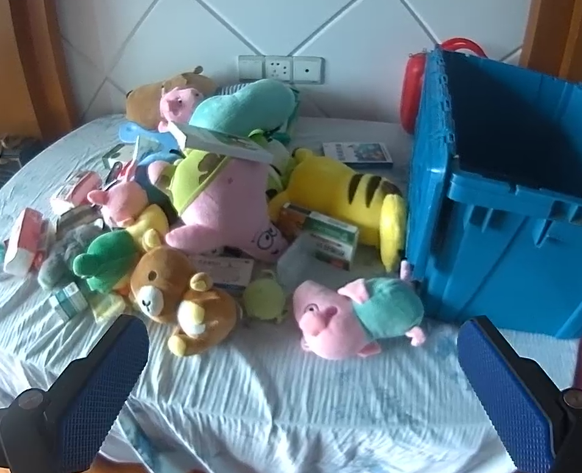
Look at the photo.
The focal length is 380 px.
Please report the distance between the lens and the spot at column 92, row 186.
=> 79.4 centimetres
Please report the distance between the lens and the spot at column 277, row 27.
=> 96.9 centimetres
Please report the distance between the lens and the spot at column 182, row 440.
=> 53.2 centimetres
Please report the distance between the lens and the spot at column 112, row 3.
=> 92.5 centimetres
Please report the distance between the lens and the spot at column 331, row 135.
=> 101.6 centimetres
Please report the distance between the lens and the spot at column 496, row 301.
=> 50.6 centimetres
